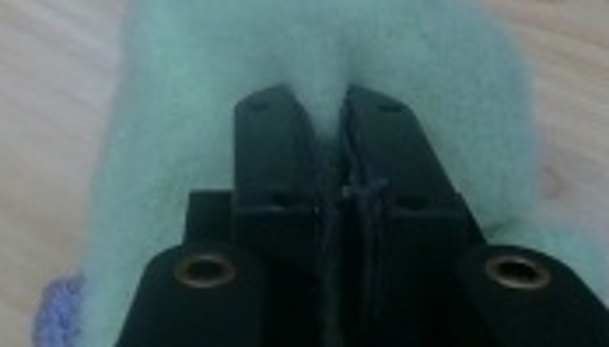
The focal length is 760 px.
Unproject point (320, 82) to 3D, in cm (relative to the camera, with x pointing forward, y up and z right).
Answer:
(11.0, 1.3, 0.2)

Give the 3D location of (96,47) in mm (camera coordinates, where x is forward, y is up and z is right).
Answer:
(232, 40, -66)

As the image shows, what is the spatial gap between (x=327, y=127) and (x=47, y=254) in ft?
0.429

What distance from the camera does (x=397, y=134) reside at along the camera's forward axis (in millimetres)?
92

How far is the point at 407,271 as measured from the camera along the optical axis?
7.8 centimetres

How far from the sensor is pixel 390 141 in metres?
0.090

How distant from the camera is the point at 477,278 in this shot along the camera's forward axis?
7.3 cm

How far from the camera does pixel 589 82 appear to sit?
0.235 meters

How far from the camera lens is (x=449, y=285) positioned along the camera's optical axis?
0.076m

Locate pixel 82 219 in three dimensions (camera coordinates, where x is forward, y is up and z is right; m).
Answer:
(0.211, -0.013, -0.063)

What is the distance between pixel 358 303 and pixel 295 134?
2.0 cm

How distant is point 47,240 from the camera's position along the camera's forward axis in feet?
0.685

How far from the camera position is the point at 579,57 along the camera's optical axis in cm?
23.8

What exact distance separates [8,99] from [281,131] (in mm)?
161

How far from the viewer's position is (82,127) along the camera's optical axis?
0.728 ft
